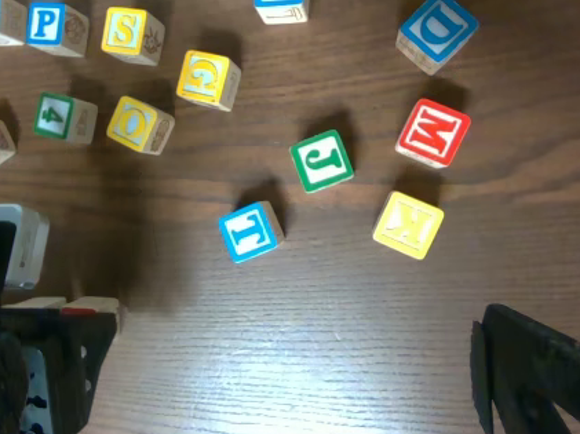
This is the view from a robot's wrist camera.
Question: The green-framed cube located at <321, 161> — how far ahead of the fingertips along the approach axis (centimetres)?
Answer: 17.6 cm

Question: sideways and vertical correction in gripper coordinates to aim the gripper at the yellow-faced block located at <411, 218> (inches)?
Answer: 3.8 in to the right; 1.8 in down

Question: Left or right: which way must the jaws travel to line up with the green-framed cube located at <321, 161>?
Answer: right

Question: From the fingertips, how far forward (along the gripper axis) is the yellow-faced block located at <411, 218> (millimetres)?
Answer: 151 mm

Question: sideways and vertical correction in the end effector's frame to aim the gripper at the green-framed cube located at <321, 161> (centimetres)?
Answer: 4.9 cm to the right; 2.1 cm down

